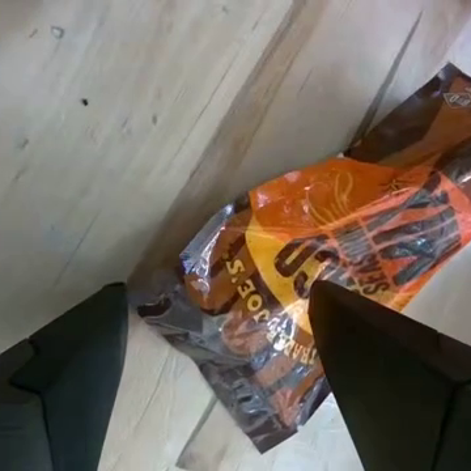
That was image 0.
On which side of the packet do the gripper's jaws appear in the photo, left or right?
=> Left.
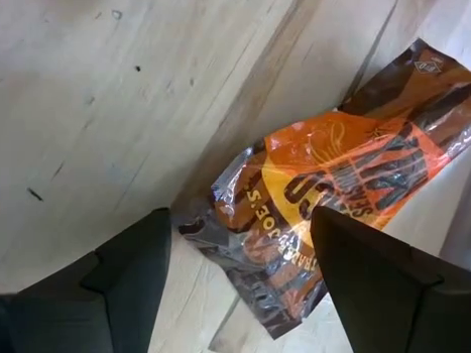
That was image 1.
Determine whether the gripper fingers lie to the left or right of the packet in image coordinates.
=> Left.
